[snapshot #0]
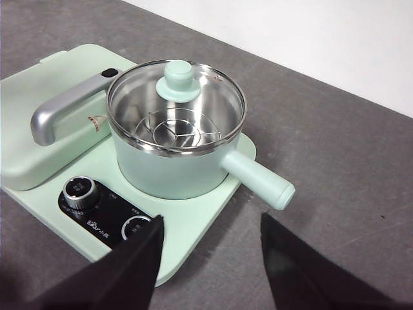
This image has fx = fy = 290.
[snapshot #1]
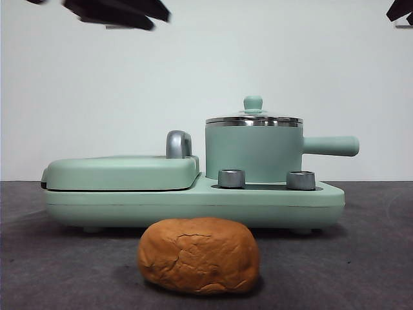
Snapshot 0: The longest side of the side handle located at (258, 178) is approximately 82 millimetres.
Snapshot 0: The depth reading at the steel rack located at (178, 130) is 375 millimetres.
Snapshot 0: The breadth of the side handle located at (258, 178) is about 29 millimetres.
